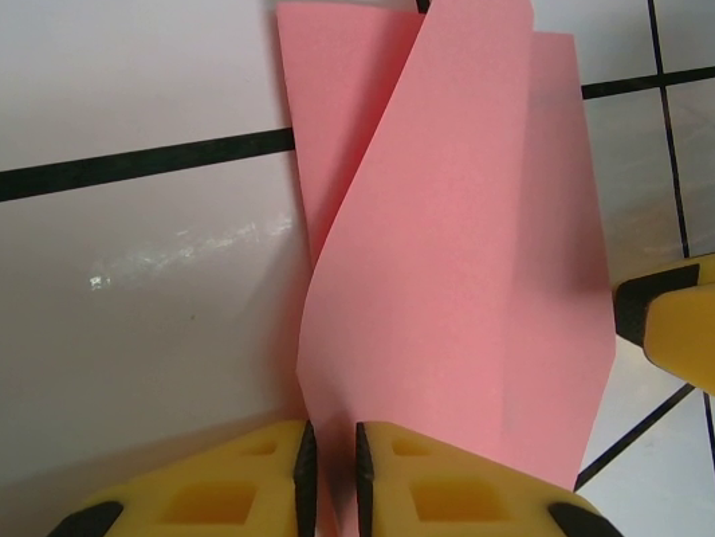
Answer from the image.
* **distance from camera to the paper at (464, 250) (centimeters):** 12
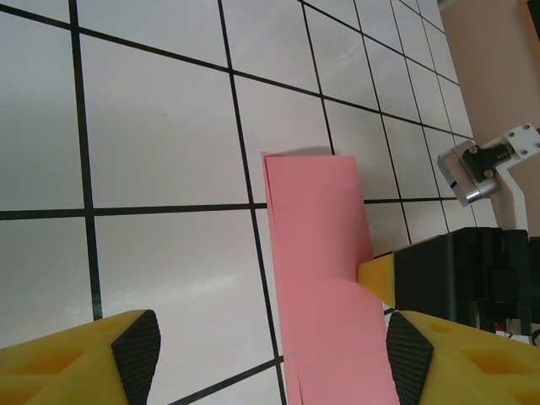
* **distance from camera to the paper at (325, 278) (centimeters):** 25
